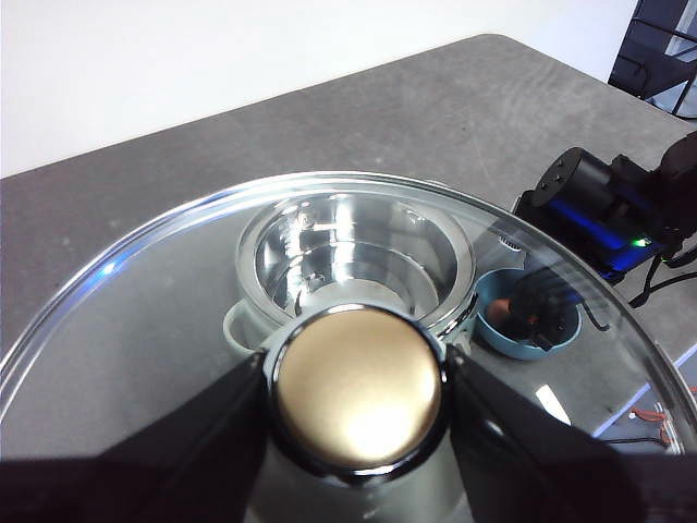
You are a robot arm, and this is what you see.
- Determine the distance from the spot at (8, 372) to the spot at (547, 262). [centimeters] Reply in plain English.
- Going straight from the spot at (8, 372) to the spot at (547, 262) covers 20.5 cm.
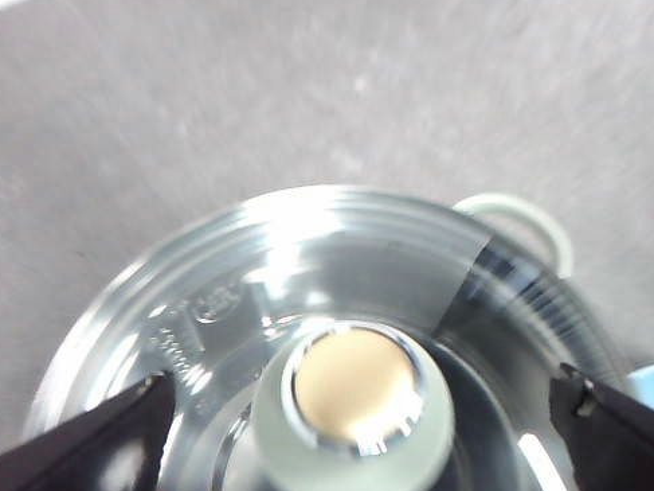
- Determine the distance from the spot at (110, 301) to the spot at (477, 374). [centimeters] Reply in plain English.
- Going straight from the spot at (110, 301) to the spot at (477, 374) covers 18.6 cm.
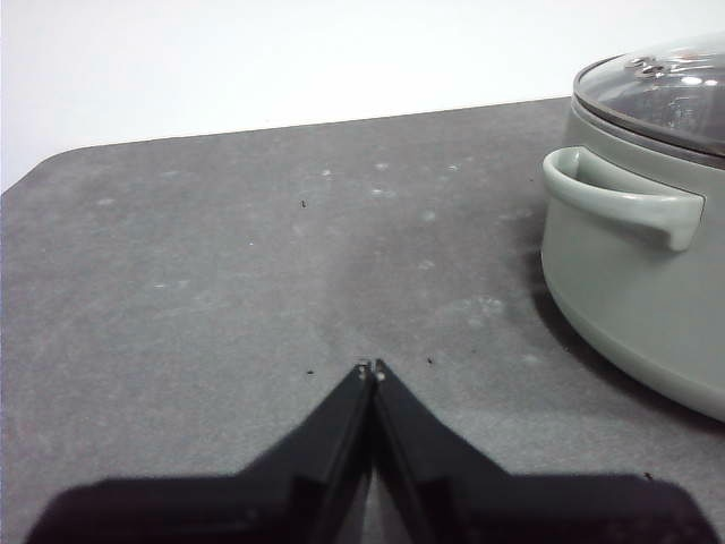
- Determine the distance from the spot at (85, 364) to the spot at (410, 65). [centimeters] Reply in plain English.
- Going straight from the spot at (85, 364) to the spot at (410, 65) covers 58.6 cm.
